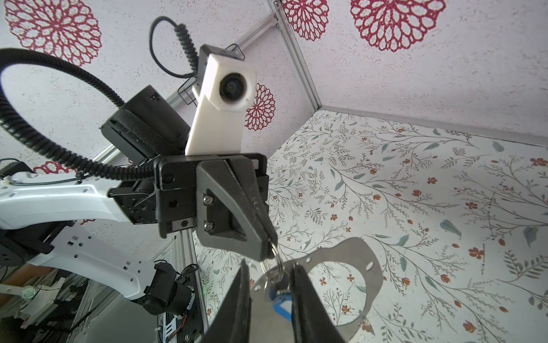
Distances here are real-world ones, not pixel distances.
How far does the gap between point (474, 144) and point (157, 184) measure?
1.882ft

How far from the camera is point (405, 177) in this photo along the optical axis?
0.43m

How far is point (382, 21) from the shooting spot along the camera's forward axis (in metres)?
0.46

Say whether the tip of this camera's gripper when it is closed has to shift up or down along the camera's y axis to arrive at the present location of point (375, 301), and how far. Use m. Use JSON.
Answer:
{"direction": "down", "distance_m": 0.161}

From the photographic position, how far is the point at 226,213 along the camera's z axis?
0.510 feet

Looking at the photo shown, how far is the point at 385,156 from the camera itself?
0.50 m

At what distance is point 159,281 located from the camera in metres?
0.45

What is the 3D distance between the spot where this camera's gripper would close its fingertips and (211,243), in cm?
7.2

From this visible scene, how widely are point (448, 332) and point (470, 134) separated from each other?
1.221ft

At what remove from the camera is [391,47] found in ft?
1.57

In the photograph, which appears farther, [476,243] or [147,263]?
[147,263]

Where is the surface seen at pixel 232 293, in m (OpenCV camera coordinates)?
(-0.015, 0.045, 0.074)

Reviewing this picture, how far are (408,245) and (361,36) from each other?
0.50 meters

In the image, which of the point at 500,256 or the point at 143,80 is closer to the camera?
the point at 500,256

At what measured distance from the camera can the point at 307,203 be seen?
1.753 ft

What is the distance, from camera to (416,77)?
18.90 inches

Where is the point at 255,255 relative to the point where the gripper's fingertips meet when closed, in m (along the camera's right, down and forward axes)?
(-0.009, -0.002, 0.017)

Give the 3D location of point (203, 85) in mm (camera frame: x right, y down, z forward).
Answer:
(-50, -56, 140)

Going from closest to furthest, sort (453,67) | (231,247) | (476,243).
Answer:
(231,247) → (476,243) → (453,67)

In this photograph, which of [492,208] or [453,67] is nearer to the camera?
[492,208]

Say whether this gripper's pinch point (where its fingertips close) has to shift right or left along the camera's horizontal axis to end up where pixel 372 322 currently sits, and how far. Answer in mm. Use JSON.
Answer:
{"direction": "right", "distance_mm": 162}

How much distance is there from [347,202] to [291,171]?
234mm

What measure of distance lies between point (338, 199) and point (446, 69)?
0.36 m

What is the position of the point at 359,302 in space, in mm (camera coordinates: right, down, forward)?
(152, 220, 332)

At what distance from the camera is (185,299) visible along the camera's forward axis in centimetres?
49.4

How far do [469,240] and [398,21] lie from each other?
437 mm

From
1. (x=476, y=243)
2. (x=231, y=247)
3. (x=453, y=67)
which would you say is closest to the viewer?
(x=231, y=247)
